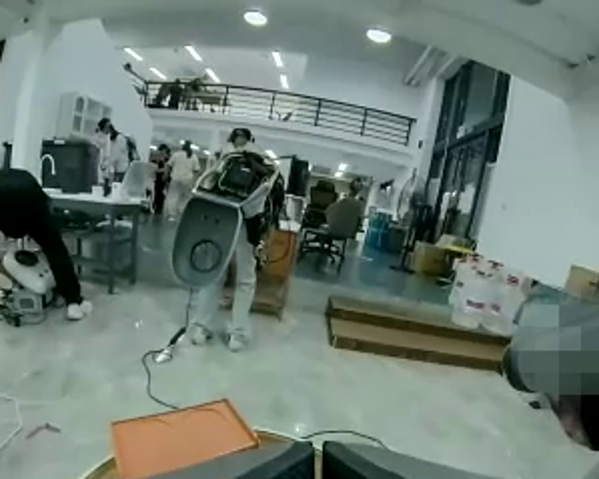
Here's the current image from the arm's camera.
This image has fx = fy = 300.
camera to the surface at (561, 459) distance pls
No need to be exact.
Answer:
1.1m or so.
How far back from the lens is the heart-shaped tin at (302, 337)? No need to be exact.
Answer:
There isn't a heart-shaped tin in this view.
Where in the image do you see an orange box, and how far from the camera (in m)?
Answer:
(179, 435), 0.5m
Work out how far the surface at (467, 175) is from the camera's viewpoint. No need to be exact.
Answer:
Roughly 5.1m.
